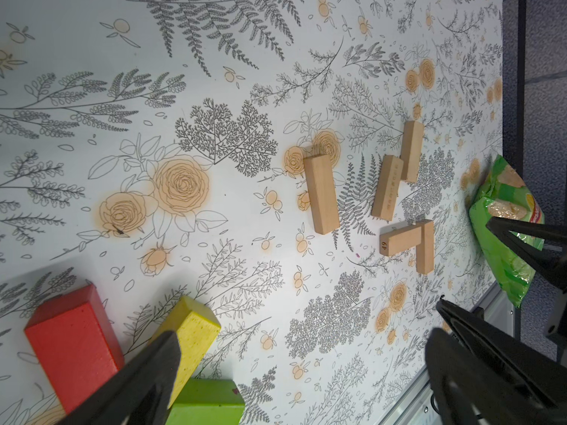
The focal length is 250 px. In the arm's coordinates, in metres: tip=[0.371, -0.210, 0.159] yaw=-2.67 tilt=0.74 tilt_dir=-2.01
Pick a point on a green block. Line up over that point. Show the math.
Green block: pixel (208, 402)
Where the gripper would land: (199, 257)
Offset right in the image: about -0.002 m
Offset up in the image: about -0.100 m
Image right, in the arm's axes = (cos(yaw), sin(yaw)) = (cos(-2.67), sin(-2.67)) = (-0.891, -0.454)
Image up, in the arm's axes = (-sin(yaw), cos(yaw)) = (0.454, -0.891)
Move = offset right * image right + offset up * image up = -0.002 * (-0.891, -0.454) + (-0.100) * (0.454, -0.891) = (-0.044, 0.090) m
Target = tip + move = (0.371, -0.210) + (-0.044, 0.090) = (0.327, -0.120) m
Distance to move = sqrt((-0.044)^2 + 0.090^2) = 0.100 m
Lined up to begin with (within 0.02 m)? 0.100 >= 0.02, so no
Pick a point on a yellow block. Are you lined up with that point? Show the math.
Yellow block: pixel (190, 319)
Where the gripper would land: (199, 257)
Offset right in the image: about -0.015 m
Offset up in the image: about -0.033 m
Image right, in the arm's axes = (cos(yaw), sin(yaw)) = (cos(-2.67), sin(-2.67)) = (-0.891, -0.454)
Image up, in the arm's axes = (-sin(yaw), cos(yaw)) = (0.454, -0.891)
Move = offset right * image right + offset up * image up = -0.015 * (-0.891, -0.454) + (-0.033) * (0.454, -0.891) = (-0.002, 0.036) m
Target = tip + move = (0.371, -0.210) + (-0.002, 0.036) = (0.369, -0.174) m
Distance to move = sqrt((-0.002)^2 + 0.036^2) = 0.036 m
Lined up (within 0.02 m)? 0.036 >= 0.02, so no
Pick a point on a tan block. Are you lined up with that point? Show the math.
Tan block: pixel (318, 169)
Where the gripper would land: (199, 257)
Offset right in the image: about 0.109 m
Offset up in the image: about 0.069 m
Image right, in the arm's axes = (cos(yaw), sin(yaw)) = (cos(-2.67), sin(-2.67)) = (-0.891, -0.454)
Image up, in the arm's axes = (-sin(yaw), cos(yaw)) = (0.454, -0.891)
Move = offset right * image right + offset up * image up = 0.109 * (-0.891, -0.454) + 0.069 * (0.454, -0.891) = (-0.066, -0.111) m
Target = tip + move = (0.371, -0.210) + (-0.066, -0.111) = (0.305, -0.321) m
Distance to move = sqrt((-0.066)^2 + (-0.111)^2) = 0.129 m
Lined up (within 0.02 m)? 0.129 >= 0.02, so no
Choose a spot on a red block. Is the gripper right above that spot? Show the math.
Red block: pixel (70, 333)
Where the gripper would land: (199, 257)
Offset right in the image: about -0.078 m
Offset up in the image: about -0.022 m
Image right, in the arm's axes = (cos(yaw), sin(yaw)) = (cos(-2.67), sin(-2.67)) = (-0.891, -0.454)
Image up, in the arm's axes = (-sin(yaw), cos(yaw)) = (0.454, -0.891)
Move = offset right * image right + offset up * image up = -0.078 * (-0.891, -0.454) + (-0.022) * (0.454, -0.891) = (0.060, 0.055) m
Target = tip + move = (0.371, -0.210) + (0.060, 0.055) = (0.431, -0.155) m
Distance to move = sqrt(0.060^2 + 0.055^2) = 0.081 m
Lined up (within 0.02 m)? 0.081 >= 0.02, so no
